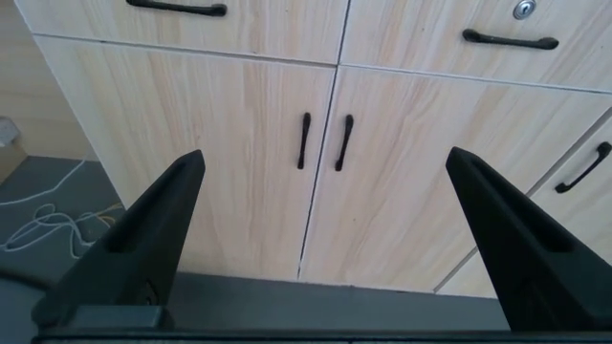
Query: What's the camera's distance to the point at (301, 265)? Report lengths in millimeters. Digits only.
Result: 984
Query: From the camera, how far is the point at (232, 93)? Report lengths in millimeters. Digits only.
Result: 508
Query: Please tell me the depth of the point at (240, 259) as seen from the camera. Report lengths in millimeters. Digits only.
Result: 966
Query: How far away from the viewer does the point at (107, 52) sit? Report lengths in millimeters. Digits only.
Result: 461
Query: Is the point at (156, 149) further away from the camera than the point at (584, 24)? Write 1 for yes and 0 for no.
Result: 1
